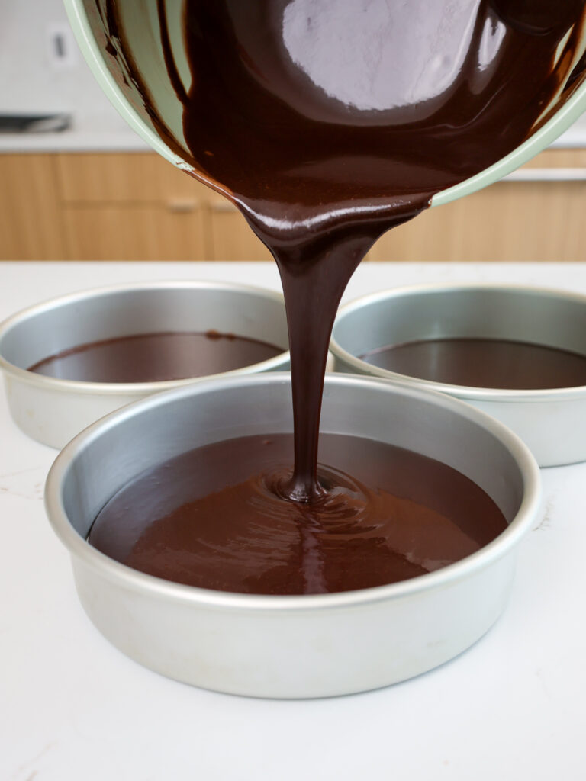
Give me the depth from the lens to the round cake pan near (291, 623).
Around 49.2 cm
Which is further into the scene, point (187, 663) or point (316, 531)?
Point (316, 531)
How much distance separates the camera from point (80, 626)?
Around 54.9 cm
